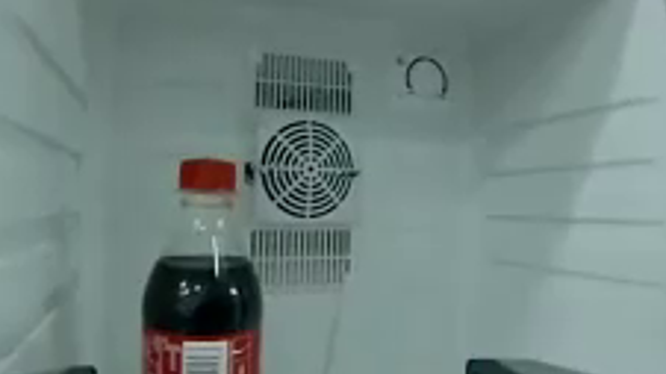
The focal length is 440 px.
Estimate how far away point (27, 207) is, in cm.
18.9
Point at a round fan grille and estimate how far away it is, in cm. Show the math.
Position in the image: (310, 172)
Edges: (307, 122), (307, 219)
Apparent size = 219 − 122 = 97 px
Physical size ≈ 8.2 cm
Depth = focal length × physical size / apparent size = 440 × 8.2 / 97 = 37.2 cm
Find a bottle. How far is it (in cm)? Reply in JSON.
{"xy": [204, 293], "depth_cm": 20.4}
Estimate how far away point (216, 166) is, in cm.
22.3
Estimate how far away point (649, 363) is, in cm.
23.4
